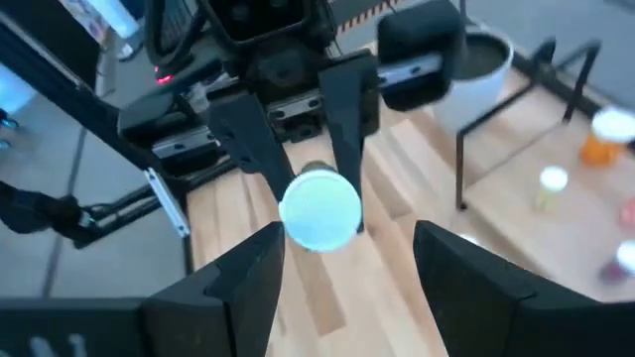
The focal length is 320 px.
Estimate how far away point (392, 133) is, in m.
0.63
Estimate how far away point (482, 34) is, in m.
0.52
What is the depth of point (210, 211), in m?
0.68
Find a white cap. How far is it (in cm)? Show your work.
Pixel: (320, 204)
Opposite edges: (292, 181), (349, 239)
Size in the image = √((349 − 292)² + (239 − 181)²) = 81 px
Physical size ≈ 2.7 cm
Depth = focal length × physical size / size in the image = 320 × 2.7 / 81 = 10.7 cm
